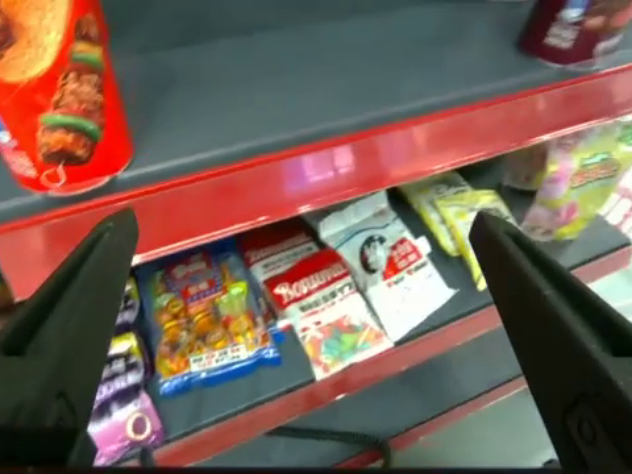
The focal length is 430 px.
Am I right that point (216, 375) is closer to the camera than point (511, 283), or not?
no

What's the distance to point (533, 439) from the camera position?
The depth is 110.2 cm.

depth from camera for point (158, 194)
The camera is 22.2 cm from point (158, 194).

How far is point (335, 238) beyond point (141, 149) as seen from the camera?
44.3 cm farther.

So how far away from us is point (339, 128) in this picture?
Roughly 26.5 cm from the viewpoint.

